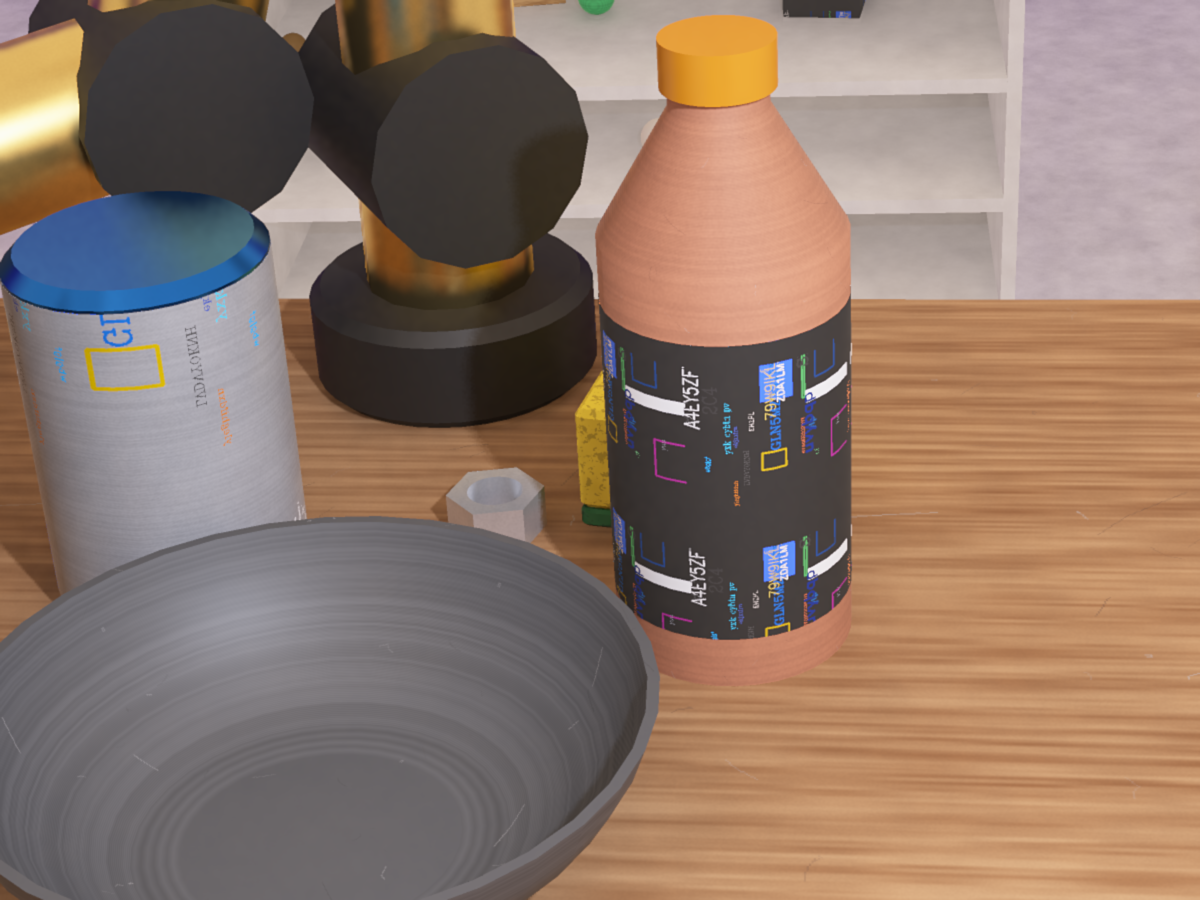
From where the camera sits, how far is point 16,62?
0.73m

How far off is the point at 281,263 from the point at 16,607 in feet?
6.84

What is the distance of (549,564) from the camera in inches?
24.69

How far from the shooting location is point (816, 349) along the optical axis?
2.010 feet

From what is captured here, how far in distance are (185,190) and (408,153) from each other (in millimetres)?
71

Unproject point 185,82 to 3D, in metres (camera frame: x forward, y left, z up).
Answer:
(0.735, 0.126, 0.112)

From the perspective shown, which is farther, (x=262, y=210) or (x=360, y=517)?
(x=262, y=210)

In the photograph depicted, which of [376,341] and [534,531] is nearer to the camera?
[534,531]

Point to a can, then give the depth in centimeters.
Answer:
[151, 376], 64.2 centimeters

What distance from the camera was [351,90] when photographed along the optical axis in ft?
2.48

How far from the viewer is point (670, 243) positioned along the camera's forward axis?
598 millimetres

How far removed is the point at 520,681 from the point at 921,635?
0.385 feet

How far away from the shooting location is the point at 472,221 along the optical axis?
760 millimetres

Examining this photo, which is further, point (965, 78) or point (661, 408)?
point (965, 78)

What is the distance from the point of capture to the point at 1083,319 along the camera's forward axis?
0.83 m

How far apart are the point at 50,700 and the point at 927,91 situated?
199.7 cm

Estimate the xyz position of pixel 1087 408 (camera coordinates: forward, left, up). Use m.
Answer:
(0.778, -0.157, 0.013)

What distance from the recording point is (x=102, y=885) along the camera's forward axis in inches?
22.74
